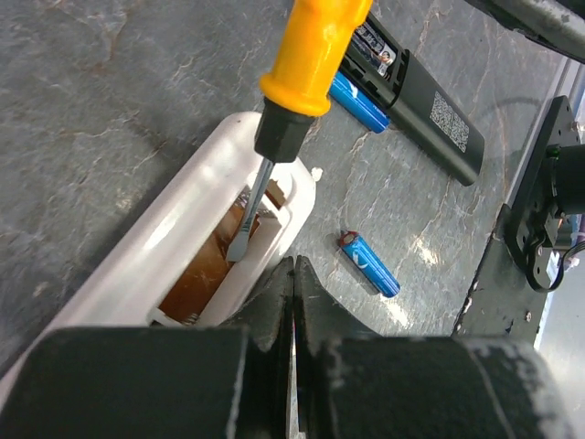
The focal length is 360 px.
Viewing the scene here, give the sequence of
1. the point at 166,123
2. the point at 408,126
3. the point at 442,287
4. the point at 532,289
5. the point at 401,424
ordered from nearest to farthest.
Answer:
the point at 401,424 → the point at 166,123 → the point at 408,126 → the point at 442,287 → the point at 532,289

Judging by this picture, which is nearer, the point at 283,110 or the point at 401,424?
the point at 401,424

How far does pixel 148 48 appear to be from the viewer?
0.121 meters

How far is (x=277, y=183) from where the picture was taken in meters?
0.132

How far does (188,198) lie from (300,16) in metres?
0.061

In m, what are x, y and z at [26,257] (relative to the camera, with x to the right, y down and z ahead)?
(-0.076, 0.010, 0.099)

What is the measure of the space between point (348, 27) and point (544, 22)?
4.6 cm

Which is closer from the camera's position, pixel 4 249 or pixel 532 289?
pixel 4 249

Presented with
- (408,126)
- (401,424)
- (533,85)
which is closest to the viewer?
(401,424)

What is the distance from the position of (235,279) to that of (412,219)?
0.408ft

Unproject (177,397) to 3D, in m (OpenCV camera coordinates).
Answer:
(-0.010, 0.015, 0.030)

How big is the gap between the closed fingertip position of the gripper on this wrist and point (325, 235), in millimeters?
28

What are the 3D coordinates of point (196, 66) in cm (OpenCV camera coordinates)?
(-3.8, -5.7, 13.1)

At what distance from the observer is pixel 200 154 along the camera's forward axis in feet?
0.387

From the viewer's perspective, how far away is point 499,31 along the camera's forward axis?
295mm

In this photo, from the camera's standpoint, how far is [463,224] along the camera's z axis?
0.816ft

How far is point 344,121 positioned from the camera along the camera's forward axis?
0.178 m

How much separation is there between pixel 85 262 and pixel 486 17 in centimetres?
32.6

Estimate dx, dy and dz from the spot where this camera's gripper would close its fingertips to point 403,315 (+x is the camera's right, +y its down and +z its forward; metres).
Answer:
(0.062, 0.035, 0.055)

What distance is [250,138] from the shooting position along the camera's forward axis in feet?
0.411

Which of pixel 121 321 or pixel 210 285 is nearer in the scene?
pixel 121 321

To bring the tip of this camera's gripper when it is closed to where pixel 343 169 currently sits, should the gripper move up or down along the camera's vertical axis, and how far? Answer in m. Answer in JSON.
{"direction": "up", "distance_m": 0.044}

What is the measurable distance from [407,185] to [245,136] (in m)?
0.118

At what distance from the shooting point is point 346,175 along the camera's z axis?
0.178m

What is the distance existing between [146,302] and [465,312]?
0.709 feet

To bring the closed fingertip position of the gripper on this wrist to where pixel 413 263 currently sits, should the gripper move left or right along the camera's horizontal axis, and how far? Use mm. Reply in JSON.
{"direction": "right", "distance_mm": 70}

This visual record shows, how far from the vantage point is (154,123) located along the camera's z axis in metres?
0.121
